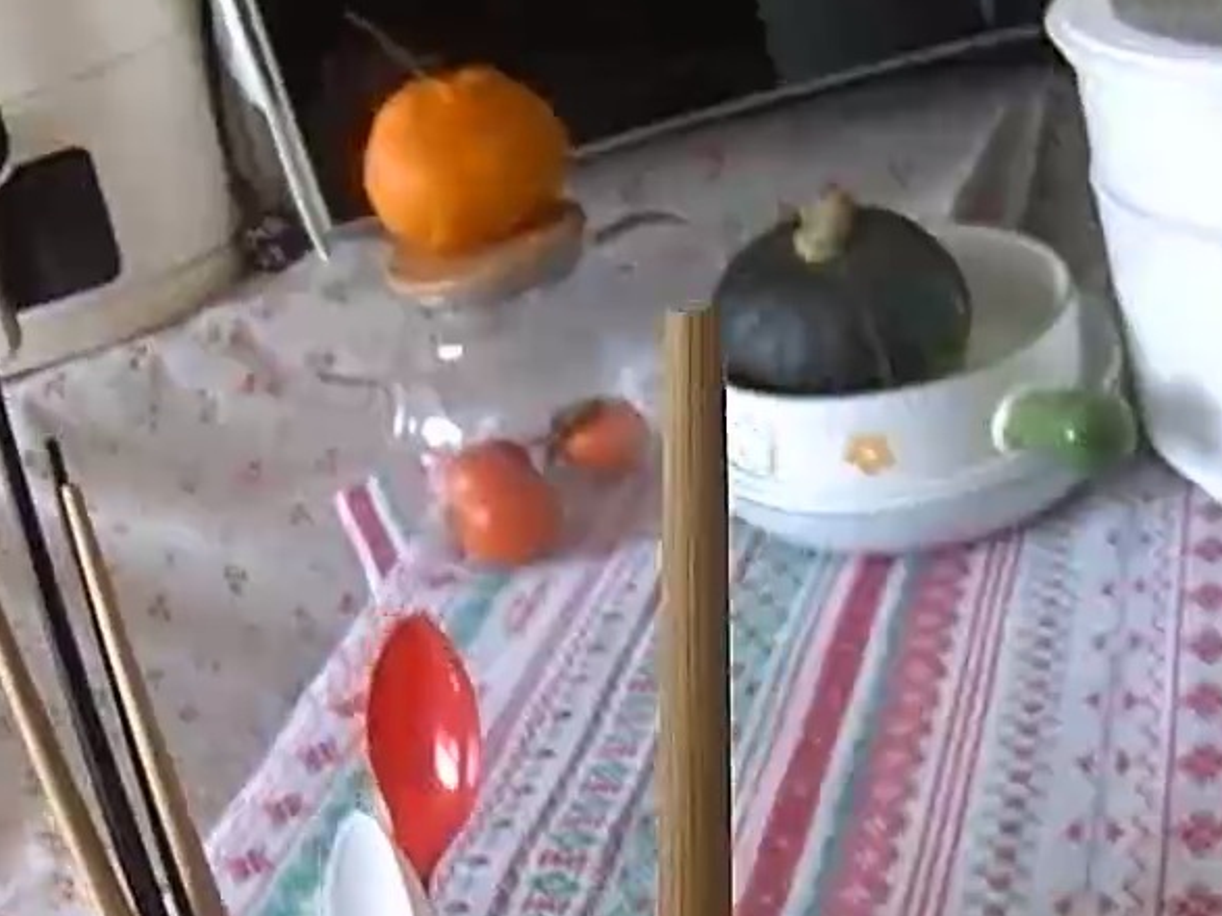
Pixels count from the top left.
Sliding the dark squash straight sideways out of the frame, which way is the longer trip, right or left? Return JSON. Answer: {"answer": "left"}
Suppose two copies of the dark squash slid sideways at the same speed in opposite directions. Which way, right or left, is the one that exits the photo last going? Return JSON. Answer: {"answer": "left"}
